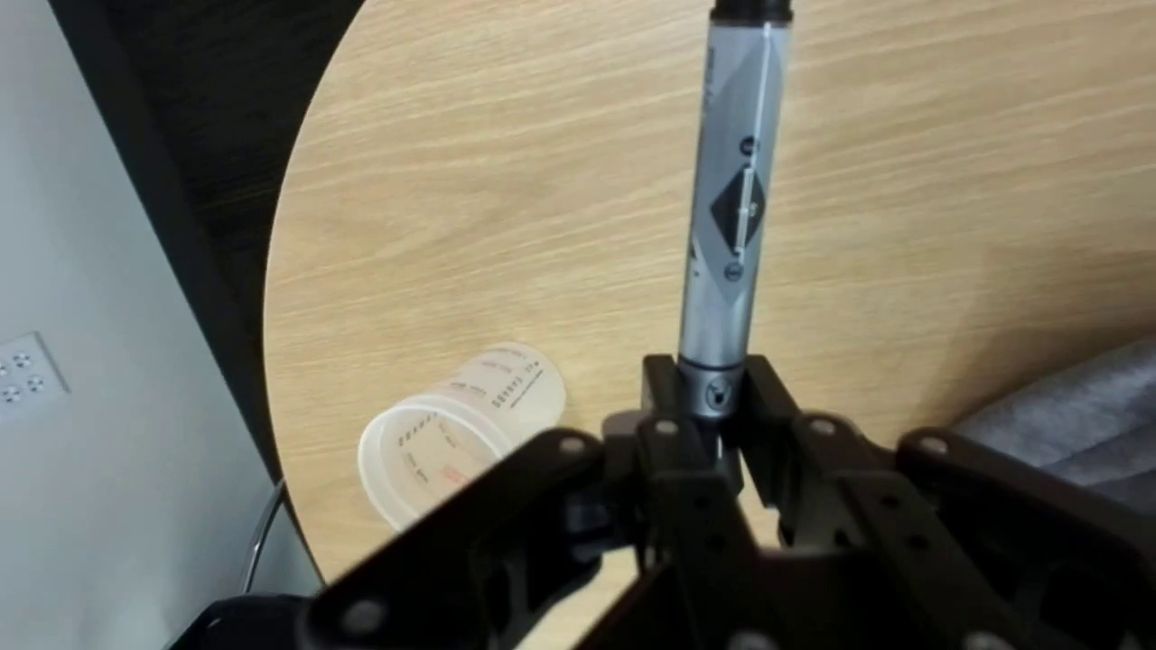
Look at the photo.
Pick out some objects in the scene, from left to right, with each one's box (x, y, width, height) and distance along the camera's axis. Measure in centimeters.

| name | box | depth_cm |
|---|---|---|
| white power outlet | [0, 332, 69, 92] | 107.0 |
| clear plastic cup | [359, 343, 206, 188] | 39.2 |
| gray cloth | [954, 338, 202, 177] | 30.2 |

